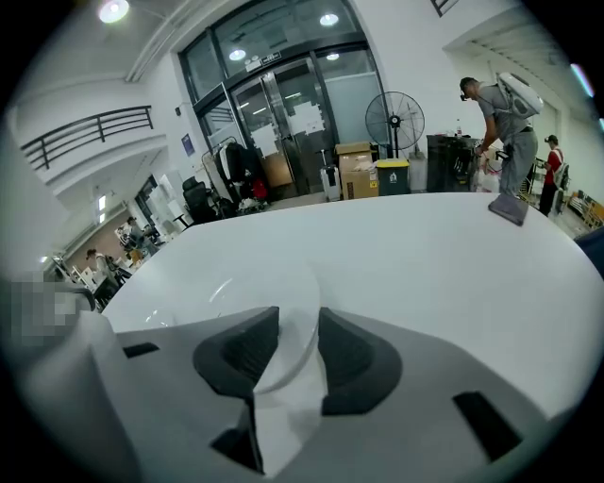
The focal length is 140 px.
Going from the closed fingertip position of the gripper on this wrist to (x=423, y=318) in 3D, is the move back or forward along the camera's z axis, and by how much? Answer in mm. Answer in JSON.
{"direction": "back", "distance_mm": 21}

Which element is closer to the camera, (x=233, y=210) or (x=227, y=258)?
(x=227, y=258)

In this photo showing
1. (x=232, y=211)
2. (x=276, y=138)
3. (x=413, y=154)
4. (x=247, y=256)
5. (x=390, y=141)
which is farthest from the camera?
(x=232, y=211)

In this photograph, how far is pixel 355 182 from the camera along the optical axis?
5.593 feet

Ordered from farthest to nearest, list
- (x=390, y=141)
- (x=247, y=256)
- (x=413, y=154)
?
(x=390, y=141)
(x=413, y=154)
(x=247, y=256)

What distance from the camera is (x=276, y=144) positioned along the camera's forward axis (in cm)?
233.8

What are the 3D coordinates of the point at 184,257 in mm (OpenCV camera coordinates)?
(-313, 50, 317)

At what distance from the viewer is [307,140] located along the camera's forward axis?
2197 millimetres

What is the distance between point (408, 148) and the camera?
1.615 meters

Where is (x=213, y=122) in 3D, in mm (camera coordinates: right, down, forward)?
(-1844, -2455, 2212)

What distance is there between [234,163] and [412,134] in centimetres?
284.5

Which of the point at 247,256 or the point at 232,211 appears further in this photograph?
the point at 232,211

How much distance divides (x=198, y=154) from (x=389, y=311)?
363.9 centimetres

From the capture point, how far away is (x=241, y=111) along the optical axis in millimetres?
2037

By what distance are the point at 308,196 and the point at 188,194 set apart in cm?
214.1

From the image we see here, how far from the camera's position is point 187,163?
249.1cm

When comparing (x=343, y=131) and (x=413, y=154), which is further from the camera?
(x=343, y=131)

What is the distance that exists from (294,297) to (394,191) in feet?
6.439

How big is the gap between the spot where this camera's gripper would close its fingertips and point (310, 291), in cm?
3.8

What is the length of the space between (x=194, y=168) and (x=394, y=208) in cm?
373.7

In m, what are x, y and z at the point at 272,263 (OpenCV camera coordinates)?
(-0.041, 0.036, 0.199)

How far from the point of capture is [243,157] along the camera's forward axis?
2195 mm

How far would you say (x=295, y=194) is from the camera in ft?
9.408

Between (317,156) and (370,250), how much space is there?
2633mm

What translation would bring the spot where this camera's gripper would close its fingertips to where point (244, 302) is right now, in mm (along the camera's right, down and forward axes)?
(-59, 21, 45)

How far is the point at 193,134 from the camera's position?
82.39 inches

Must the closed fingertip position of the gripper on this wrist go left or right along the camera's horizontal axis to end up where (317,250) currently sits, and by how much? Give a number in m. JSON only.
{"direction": "right", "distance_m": 0.029}
